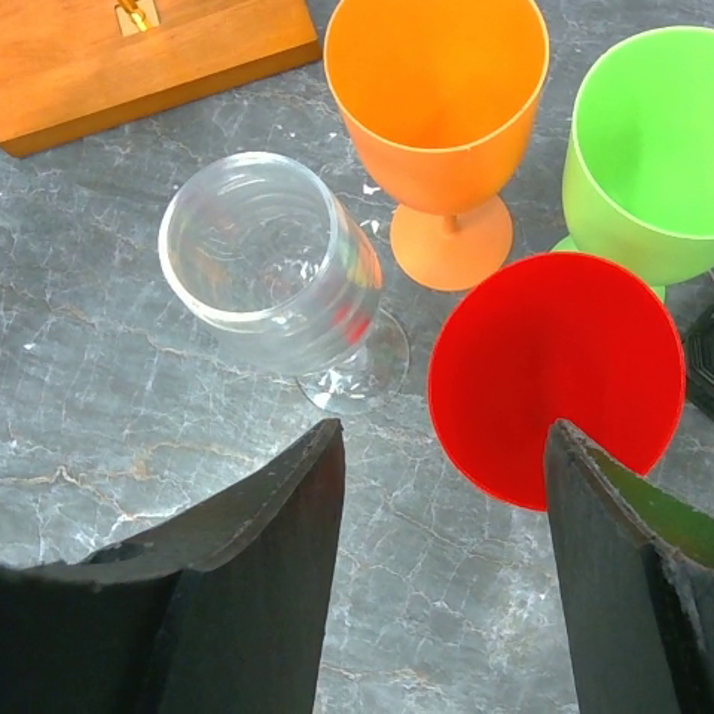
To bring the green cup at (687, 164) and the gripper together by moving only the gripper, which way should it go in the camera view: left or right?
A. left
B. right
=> B. right
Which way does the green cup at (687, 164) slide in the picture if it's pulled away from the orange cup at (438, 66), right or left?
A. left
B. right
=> B. right
